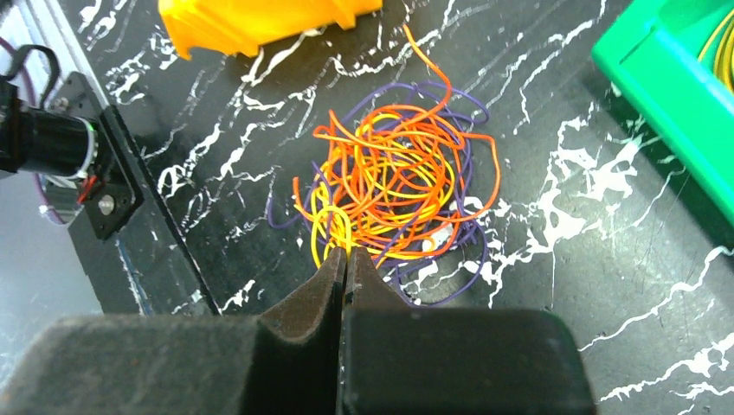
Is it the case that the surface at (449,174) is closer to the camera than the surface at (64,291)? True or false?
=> True.
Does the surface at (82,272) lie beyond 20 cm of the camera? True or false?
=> True.
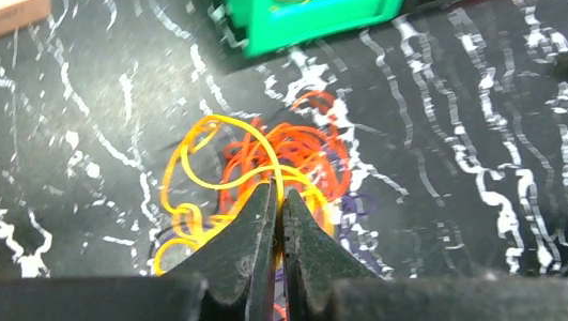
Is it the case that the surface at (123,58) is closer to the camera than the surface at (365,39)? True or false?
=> True.
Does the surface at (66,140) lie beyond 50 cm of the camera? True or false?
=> False.
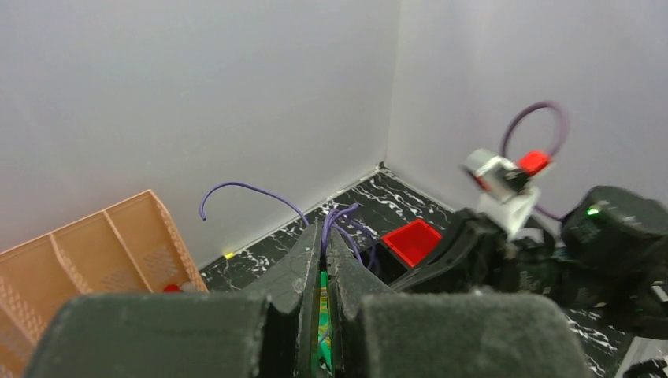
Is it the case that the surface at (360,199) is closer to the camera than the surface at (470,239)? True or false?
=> False.
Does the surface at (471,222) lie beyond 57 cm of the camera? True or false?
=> False.
